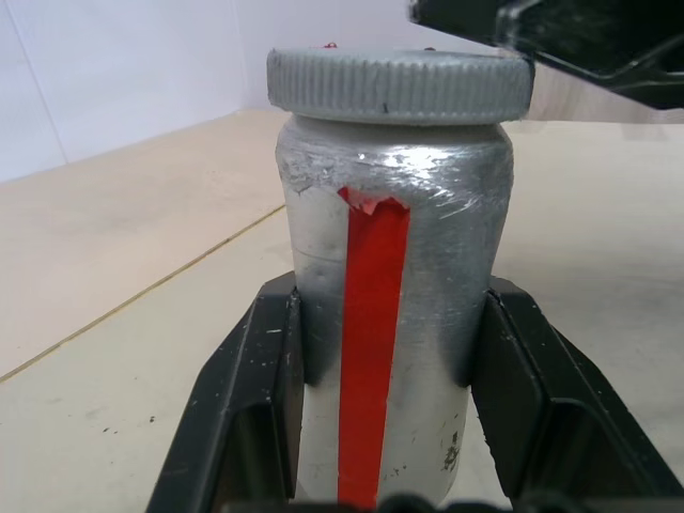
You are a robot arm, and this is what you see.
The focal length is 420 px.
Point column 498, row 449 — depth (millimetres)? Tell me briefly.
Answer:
Point column 498, row 449 sits 75 mm from the camera.
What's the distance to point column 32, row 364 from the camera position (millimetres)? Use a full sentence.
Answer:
The distance from the camera to point column 32, row 364 is 219 mm.
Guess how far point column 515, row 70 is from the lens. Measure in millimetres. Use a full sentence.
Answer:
Point column 515, row 70 appears at a camera distance of 63 mm.
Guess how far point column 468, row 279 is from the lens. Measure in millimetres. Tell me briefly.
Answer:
Point column 468, row 279 is at a depth of 72 mm.
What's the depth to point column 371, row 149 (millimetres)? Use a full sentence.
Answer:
The distance between the camera and point column 371, row 149 comes out to 63 mm.
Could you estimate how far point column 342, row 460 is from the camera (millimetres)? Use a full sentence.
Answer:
The z-distance from the camera to point column 342, row 460 is 87 mm.
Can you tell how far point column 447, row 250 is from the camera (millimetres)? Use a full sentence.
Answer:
Relative to the camera, point column 447, row 250 sits at a depth of 67 mm.
